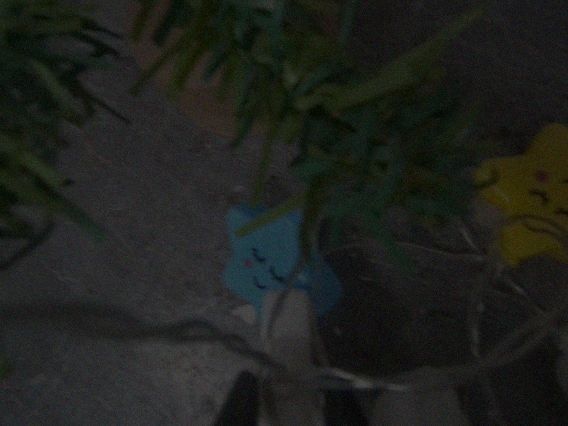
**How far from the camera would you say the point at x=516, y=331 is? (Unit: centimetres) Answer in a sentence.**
Measured from the camera, the point at x=516, y=331 is 14.3 cm away.

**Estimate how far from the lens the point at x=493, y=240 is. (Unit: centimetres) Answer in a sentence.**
Seen from the camera, the point at x=493, y=240 lies at a depth of 15.2 cm.

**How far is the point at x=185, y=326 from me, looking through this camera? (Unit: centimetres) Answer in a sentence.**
Looking through the camera, the point at x=185, y=326 is about 17.7 cm away.

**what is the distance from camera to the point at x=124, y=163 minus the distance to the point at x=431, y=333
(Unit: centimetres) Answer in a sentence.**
The range offset of the point at x=124, y=163 beyond the point at x=431, y=333 is 6.4 cm.

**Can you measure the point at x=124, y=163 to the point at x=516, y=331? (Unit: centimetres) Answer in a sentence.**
The point at x=516, y=331 lies at a distance from the point at x=124, y=163 of about 22.0 cm.

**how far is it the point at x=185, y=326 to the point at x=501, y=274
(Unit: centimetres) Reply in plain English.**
Straight-line distance, the point at x=185, y=326 to the point at x=501, y=274: 14.8 cm.

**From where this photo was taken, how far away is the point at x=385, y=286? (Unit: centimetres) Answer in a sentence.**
Looking through the camera, the point at x=385, y=286 is about 16.0 cm away.

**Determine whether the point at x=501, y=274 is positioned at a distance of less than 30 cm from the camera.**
yep

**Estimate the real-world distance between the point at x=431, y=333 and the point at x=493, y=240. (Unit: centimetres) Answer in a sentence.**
The distance from the point at x=431, y=333 to the point at x=493, y=240 is 4.7 cm.

